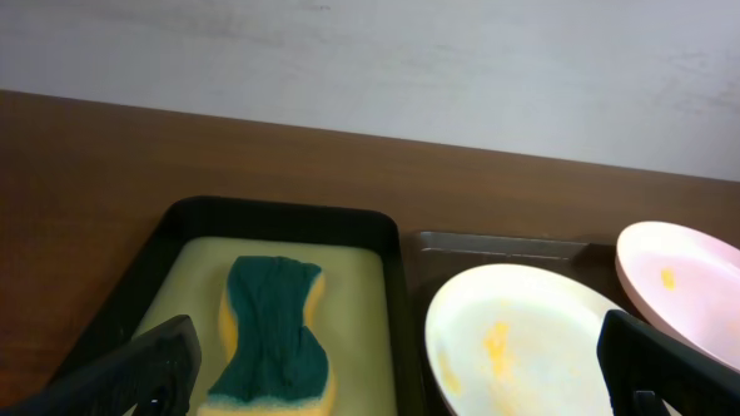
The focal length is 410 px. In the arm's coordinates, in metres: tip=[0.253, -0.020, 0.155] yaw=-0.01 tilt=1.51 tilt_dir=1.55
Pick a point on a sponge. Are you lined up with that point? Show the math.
Sponge: at (277, 379)
Where the gripper would land if lowered straight down: below the picture
Gap right in the picture ≈ -0.046 m
Gap up in the picture ≈ 0.081 m
Picture right, in the arm's axes = (cos(yaw), sin(yaw)) = (cos(-0.01), sin(-0.01)) = (1.000, -0.010)
Picture up, in the arm's axes = (-sin(yaw), cos(yaw)) = (0.010, 1.000)
Move = gap right × picture right + gap up × picture up = -0.046 × (1.000, -0.010) + 0.081 × (0.010, 1.000) = (-0.045, 0.081) m
New position = tip + move = (0.253, -0.020) + (-0.045, 0.081) = (0.208, 0.061) m
Length of the move = √((-0.045)² + 0.081²) = 0.093 m
Lined up (within 0.02 m)? 0.093 ≥ 0.02, so no
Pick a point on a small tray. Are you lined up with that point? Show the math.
Small tray: at (443, 253)
Where the gripper would land if lowered straight down: below the picture
Gap right in the picture ≈ 0.073 m
Gap up in the picture ≈ 0.253 m
Picture right, in the arm's axes = (cos(yaw), sin(yaw)) = (cos(-0.01), sin(-0.01)) = (1.000, -0.010)
Picture up, in the arm's axes = (-sin(yaw), cos(yaw)) = (0.010, 1.000)
Move = gap right × picture right + gap up × picture up = 0.073 × (1.000, -0.010) + 0.253 × (0.010, 1.000) = (0.076, 0.252) m
New position = tip + move = (0.253, -0.020) + (0.076, 0.252) = (0.329, 0.232) m
Length of the move = √(0.076² + 0.252²) = 0.263 m
Lined up (within 0.02 m)? 0.263 ≥ 0.02, so no
